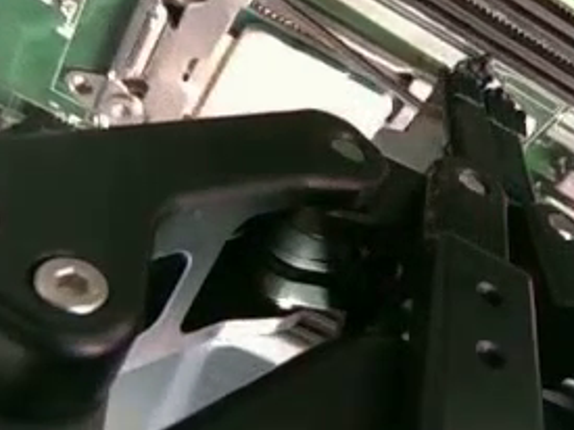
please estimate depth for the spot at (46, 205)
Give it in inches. Roughly 3.2 in.
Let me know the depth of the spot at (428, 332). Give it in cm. Its depth is about 8.1 cm.
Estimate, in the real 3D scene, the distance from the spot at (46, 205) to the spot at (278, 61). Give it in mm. approx 113 mm
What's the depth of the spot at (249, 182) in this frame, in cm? I'd say 9.8 cm.
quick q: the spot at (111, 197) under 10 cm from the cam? Yep.
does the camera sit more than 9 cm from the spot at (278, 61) Yep.
